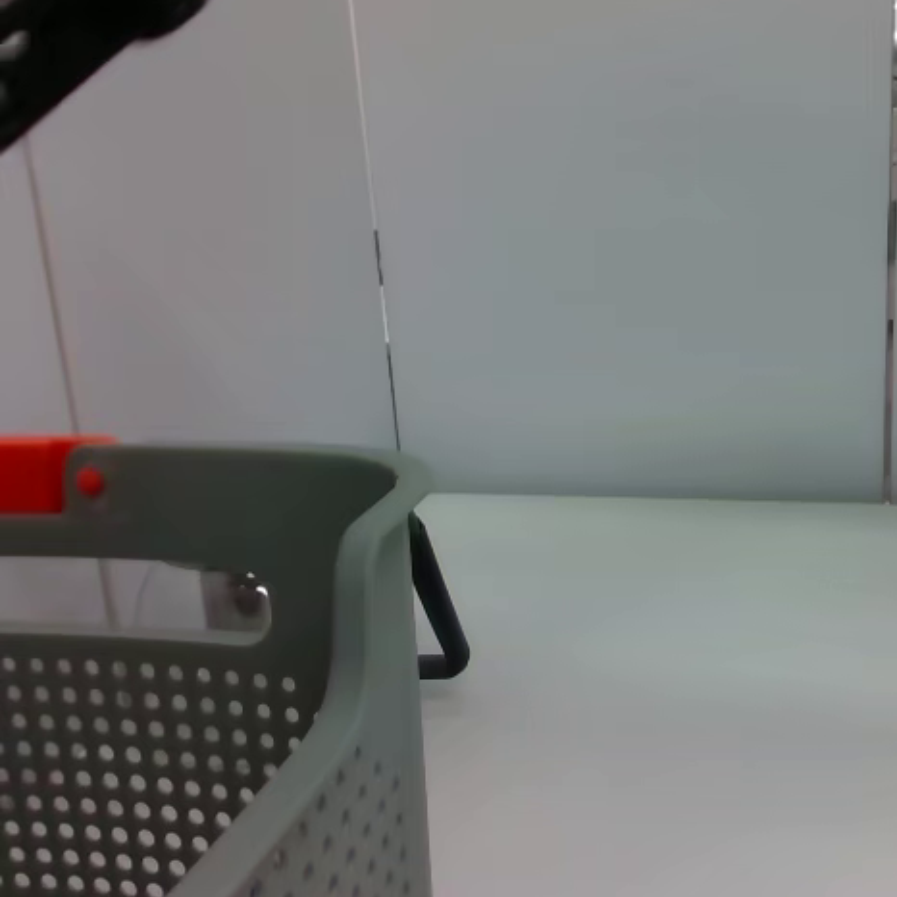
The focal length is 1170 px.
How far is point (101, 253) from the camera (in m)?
0.966
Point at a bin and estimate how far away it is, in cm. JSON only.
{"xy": [366, 618], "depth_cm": 25.9}
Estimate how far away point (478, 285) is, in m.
0.903
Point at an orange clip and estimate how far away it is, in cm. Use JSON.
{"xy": [49, 474], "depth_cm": 36.6}
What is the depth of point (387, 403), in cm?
94.8
